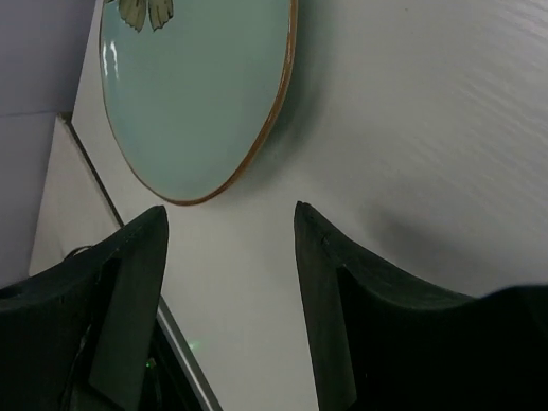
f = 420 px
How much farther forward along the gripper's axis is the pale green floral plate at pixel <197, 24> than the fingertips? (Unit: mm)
144
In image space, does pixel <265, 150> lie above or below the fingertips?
above
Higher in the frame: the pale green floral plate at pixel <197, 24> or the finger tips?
the pale green floral plate at pixel <197, 24>
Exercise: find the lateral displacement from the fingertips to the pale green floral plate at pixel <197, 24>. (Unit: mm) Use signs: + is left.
23
